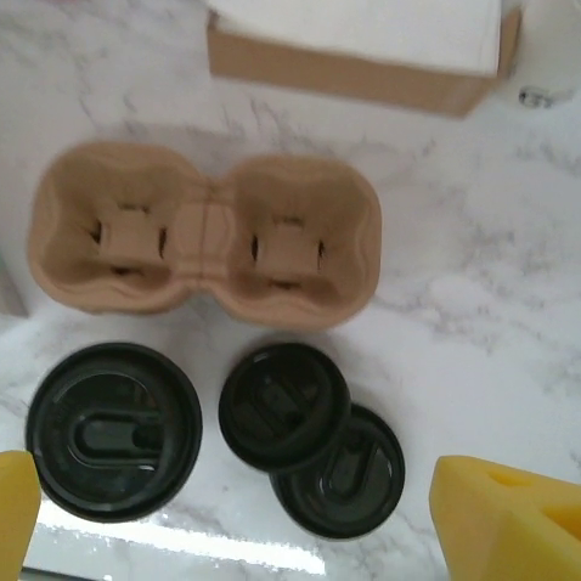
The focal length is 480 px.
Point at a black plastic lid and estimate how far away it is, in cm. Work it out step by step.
Location: (342, 496)
Opposite edges: (300, 523), (396, 439)
Size in pixels = √((396 - 300)² + (523 - 439)²) = 128 px
Real size ≈ 8.2 cm
Depth = focal length × real size / size in pixels = 480 × 8.2 / 128 = 30.7 cm
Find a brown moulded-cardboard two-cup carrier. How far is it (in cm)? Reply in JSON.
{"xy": [133, 231], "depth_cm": 33.2}
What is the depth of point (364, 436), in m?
0.305
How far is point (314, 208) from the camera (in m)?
0.320
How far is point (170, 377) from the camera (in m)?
0.243
